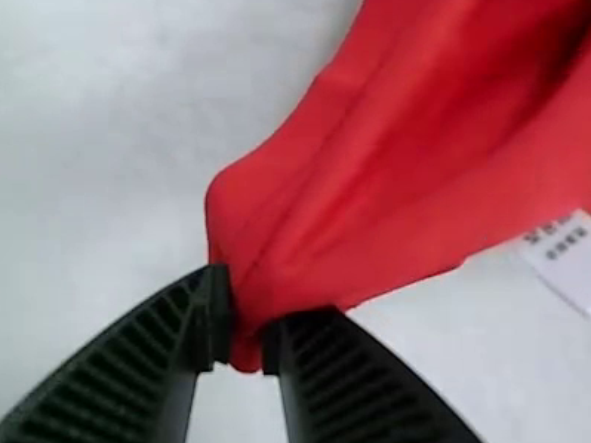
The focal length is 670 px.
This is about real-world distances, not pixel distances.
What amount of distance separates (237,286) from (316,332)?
0.071ft

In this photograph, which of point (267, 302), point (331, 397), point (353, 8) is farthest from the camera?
point (353, 8)

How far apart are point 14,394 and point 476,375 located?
0.150 metres

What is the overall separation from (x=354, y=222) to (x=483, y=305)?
0.077 m

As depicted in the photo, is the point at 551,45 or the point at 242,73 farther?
the point at 242,73

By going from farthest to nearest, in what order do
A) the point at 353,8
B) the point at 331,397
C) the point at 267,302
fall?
the point at 353,8 → the point at 267,302 → the point at 331,397

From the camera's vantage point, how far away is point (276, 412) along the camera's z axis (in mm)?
214

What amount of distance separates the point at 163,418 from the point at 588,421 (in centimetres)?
14.9

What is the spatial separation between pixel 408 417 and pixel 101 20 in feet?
0.491

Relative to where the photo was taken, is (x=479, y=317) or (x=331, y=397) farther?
(x=479, y=317)

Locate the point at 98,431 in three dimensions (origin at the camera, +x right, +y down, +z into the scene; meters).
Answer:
(-0.026, 0.028, 0.090)

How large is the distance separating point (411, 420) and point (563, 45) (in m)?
0.096

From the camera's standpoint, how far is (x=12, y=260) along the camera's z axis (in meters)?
0.215

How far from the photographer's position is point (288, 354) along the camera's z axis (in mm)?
113

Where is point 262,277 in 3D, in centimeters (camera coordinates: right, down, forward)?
(-0.6, 1.1, 12.9)

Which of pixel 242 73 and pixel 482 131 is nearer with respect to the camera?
pixel 482 131

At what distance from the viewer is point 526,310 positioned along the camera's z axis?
19.5cm

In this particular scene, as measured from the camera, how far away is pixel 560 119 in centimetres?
14.4

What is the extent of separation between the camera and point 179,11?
189 millimetres

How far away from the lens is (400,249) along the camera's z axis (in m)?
0.135

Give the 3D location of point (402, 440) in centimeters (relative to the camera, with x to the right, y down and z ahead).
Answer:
(1.4, 2.9, 8.9)

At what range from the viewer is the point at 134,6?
19.0 cm

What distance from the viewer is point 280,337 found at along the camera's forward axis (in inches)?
4.75
